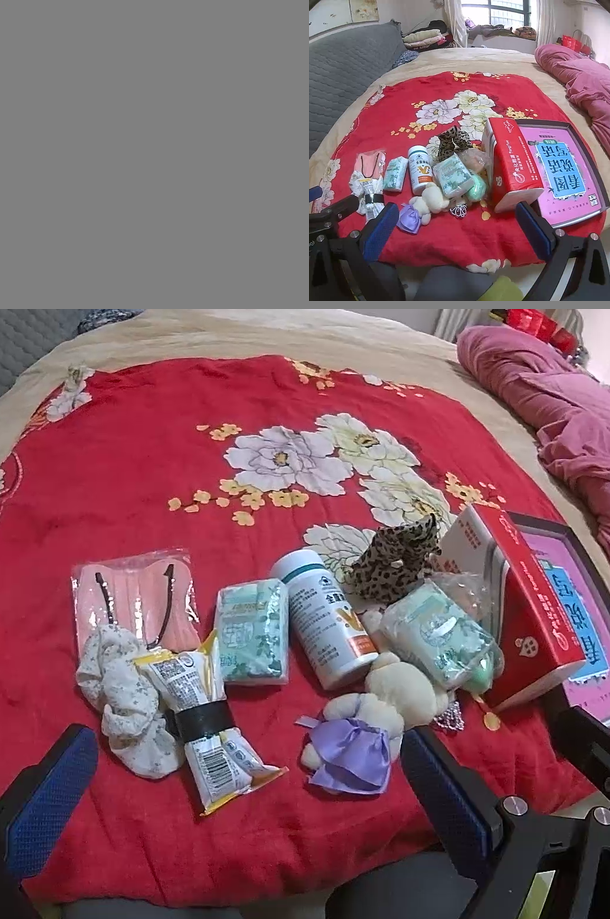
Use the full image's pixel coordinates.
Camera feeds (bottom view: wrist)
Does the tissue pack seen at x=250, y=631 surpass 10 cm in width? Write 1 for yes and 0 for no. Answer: 0
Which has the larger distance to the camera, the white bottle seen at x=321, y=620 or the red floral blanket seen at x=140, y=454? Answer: The red floral blanket.
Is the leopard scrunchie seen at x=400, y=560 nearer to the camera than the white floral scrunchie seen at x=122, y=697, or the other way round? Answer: The white floral scrunchie.
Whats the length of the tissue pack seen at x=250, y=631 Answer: 8 cm.
